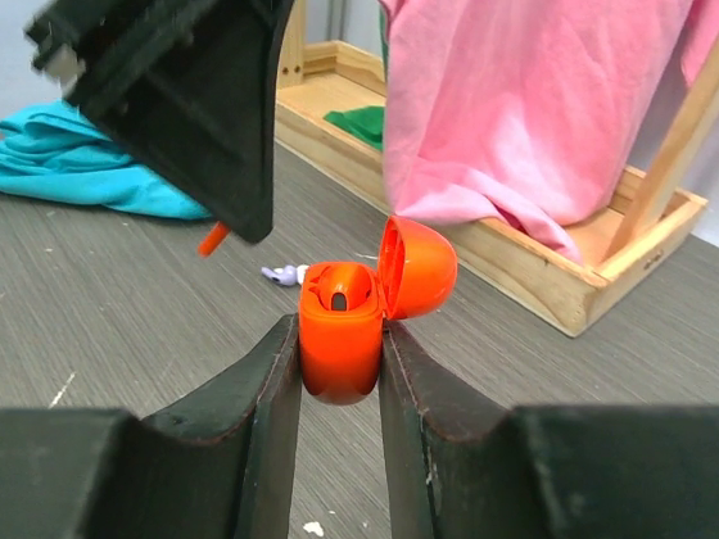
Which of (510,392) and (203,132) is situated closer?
(203,132)

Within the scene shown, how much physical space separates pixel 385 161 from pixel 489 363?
0.168 meters

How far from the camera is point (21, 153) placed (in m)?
0.468

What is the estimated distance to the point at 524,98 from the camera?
46.9 cm

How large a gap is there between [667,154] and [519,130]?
0.439ft

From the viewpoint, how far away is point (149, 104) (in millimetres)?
161

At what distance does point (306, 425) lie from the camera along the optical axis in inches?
12.25

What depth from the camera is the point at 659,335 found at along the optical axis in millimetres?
415

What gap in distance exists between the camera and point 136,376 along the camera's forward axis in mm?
323

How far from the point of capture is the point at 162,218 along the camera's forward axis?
45.8 cm

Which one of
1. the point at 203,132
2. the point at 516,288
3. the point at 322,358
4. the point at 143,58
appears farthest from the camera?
the point at 516,288

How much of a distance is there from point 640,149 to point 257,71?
1.699 feet

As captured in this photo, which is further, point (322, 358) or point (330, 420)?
point (330, 420)

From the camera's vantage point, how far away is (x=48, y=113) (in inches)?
17.86

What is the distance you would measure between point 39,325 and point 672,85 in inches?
23.49

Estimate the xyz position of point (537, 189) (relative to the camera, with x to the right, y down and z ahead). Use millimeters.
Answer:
(171, -77, 487)

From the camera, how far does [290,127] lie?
1.880ft

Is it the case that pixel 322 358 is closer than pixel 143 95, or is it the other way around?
pixel 322 358

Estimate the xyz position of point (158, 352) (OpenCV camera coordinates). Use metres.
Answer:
(-0.137, 0.057, 0.340)

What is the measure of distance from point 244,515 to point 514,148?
1.539 feet

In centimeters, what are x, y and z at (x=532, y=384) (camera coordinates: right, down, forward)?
(12.2, 8.1, 35.9)

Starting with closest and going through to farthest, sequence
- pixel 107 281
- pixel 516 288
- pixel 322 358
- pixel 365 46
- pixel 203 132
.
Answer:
pixel 322 358 < pixel 203 132 < pixel 107 281 < pixel 516 288 < pixel 365 46

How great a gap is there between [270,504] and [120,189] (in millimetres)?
426
